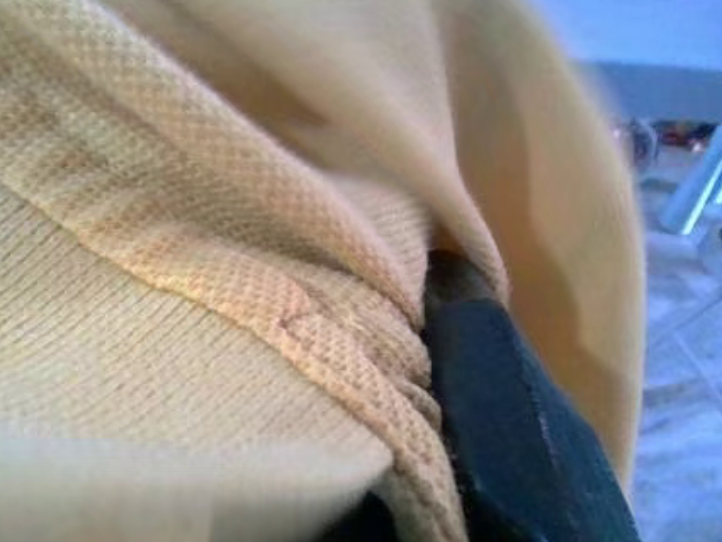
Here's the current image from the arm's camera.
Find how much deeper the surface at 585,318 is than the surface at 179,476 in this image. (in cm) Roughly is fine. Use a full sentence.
The range offset of the surface at 585,318 beyond the surface at 179,476 is 5 cm.
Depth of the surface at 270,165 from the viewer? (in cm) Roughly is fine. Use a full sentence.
Along the camera's viewing axis, the surface at 270,165 is 7 cm out.
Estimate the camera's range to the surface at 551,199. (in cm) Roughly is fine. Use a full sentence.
The distance between the camera and the surface at 551,199 comes out to 11 cm.
